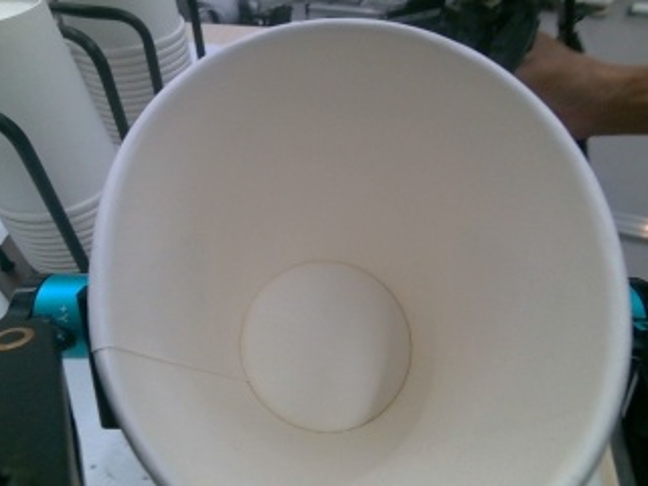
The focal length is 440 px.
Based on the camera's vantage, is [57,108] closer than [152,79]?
Yes

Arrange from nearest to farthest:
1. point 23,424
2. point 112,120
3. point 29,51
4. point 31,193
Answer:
point 23,424, point 29,51, point 31,193, point 112,120

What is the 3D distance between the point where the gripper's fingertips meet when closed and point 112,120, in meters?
0.204

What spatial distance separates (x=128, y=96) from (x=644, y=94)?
32.1 cm

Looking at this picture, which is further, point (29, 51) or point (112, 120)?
point (112, 120)

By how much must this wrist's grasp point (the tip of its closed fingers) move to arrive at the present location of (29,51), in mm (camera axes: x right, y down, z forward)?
(-123, -88, 60)

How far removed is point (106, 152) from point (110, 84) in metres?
0.036

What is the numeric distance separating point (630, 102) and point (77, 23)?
0.336 meters

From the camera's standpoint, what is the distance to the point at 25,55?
0.566ft

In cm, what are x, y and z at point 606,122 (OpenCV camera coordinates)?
(18.1, -7.8, 29.9)

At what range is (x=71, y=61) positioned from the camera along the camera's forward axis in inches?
7.80

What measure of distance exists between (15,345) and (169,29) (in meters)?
0.248

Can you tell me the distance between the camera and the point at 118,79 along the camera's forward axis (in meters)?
0.256

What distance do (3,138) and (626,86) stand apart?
350mm

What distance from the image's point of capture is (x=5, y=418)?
50 mm

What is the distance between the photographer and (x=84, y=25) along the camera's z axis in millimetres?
234

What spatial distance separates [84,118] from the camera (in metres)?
0.207

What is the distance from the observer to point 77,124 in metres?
0.204

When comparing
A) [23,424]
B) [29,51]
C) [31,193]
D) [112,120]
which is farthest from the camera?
[112,120]

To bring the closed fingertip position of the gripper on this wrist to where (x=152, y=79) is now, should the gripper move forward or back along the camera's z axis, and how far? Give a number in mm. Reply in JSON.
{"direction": "forward", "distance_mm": 140}

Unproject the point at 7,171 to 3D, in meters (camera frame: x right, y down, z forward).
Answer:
(-0.150, -0.034, 0.195)

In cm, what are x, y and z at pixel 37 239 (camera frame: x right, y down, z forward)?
(-15.4, -0.2, 22.2)

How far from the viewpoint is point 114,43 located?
24.3 centimetres

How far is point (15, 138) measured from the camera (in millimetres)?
165

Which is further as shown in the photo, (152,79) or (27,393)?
(152,79)

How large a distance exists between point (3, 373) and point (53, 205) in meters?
0.161
